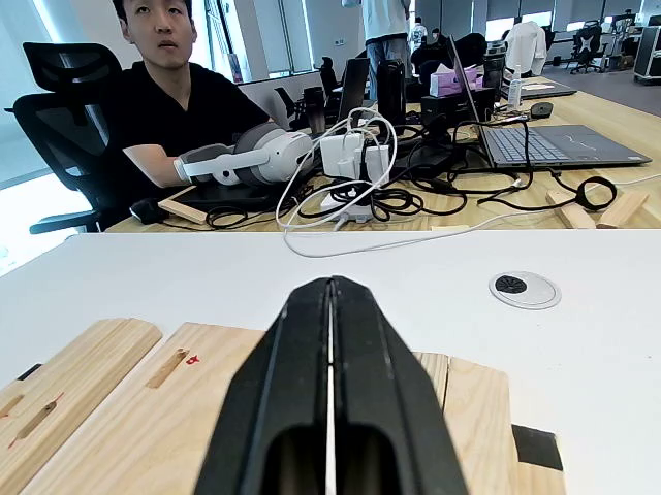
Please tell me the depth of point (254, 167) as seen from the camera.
Roughly 60.9 cm.
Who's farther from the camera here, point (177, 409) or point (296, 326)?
Point (177, 409) is further away.
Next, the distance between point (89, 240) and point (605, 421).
I'd say 73.8 cm.
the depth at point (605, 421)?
Somewhere near 18.9 cm.
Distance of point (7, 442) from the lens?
About 20.9 cm.
